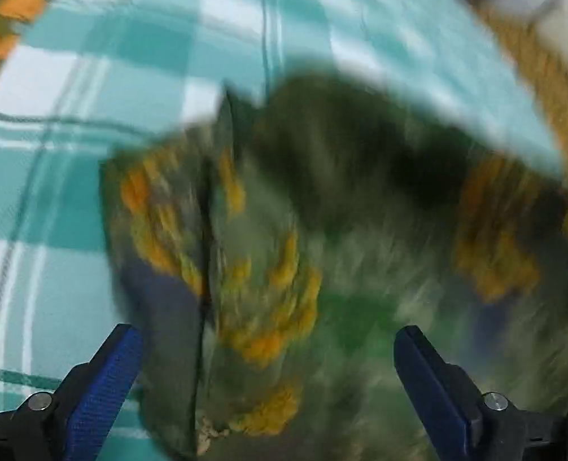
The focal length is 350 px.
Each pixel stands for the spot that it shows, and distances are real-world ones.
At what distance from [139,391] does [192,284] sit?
0.065m

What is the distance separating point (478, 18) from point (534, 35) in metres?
0.441

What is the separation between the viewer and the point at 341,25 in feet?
1.413

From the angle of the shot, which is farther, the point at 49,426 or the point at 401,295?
the point at 401,295

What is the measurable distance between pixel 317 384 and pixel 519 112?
0.869m

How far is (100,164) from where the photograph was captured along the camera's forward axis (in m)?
0.203

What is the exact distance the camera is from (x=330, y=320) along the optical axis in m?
0.201

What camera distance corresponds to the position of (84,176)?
195 mm

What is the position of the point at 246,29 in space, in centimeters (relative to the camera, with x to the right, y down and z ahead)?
(-3.8, -21.7, 33.1)

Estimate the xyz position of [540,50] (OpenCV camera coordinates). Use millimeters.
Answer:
(1145, -792, 1079)

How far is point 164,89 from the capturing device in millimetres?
251

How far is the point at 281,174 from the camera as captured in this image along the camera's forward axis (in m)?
0.213

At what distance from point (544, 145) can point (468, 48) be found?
324 millimetres

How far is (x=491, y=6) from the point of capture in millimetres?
1314

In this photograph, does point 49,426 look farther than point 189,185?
No

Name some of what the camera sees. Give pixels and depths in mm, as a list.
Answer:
- teal-and-white checked cloth (168, 47): 273 mm

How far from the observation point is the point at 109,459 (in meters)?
0.133

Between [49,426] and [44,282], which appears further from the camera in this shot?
[44,282]
